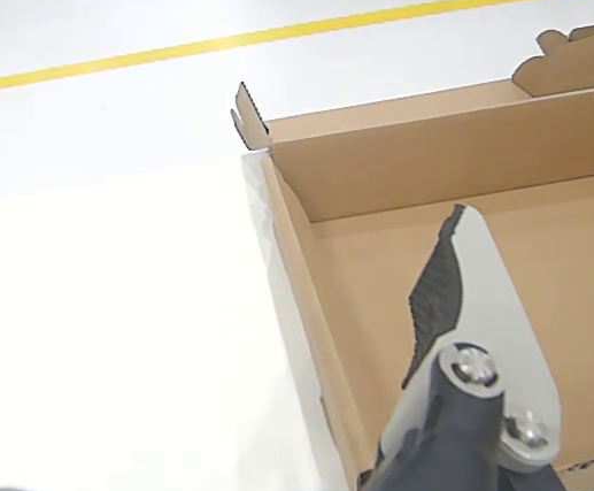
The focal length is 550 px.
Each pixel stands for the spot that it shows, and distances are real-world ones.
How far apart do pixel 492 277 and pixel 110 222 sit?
369 millimetres

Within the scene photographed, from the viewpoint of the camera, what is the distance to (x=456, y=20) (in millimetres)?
2052

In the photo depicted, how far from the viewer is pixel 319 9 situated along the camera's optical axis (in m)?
2.166

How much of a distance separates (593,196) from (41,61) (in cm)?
210.9

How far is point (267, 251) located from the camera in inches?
16.22

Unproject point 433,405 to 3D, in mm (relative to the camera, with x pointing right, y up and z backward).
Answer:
(18, -22, -84)

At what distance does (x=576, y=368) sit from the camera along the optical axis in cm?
34.3

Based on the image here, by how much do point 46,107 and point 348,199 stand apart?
170.6cm

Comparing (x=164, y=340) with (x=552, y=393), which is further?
(x=164, y=340)

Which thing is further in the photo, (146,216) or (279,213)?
(146,216)

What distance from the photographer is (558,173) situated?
444mm

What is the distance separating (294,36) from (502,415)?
2.098 m

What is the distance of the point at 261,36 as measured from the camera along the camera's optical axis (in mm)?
2047

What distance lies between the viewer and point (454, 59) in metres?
1.888

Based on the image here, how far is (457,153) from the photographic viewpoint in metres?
0.422

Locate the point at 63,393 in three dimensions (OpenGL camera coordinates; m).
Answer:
(-0.142, -0.094, -0.329)

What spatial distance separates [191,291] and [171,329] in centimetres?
3.3

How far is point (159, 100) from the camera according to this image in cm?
178.4

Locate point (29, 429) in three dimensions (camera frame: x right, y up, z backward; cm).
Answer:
(-15.6, -11.1, -31.0)

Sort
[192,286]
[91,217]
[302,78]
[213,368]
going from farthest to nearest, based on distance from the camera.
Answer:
1. [302,78]
2. [91,217]
3. [192,286]
4. [213,368]

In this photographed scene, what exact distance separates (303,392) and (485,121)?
227 millimetres

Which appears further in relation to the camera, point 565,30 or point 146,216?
point 565,30

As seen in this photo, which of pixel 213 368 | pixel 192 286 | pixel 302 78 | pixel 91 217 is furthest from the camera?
pixel 302 78
